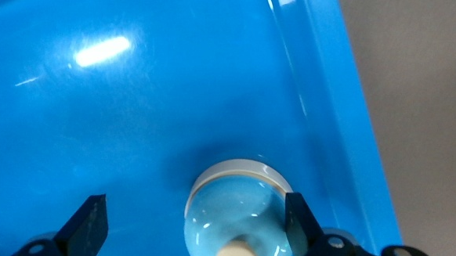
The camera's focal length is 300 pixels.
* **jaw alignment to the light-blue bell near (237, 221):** 2.1 cm to the right, then 0.0 cm down
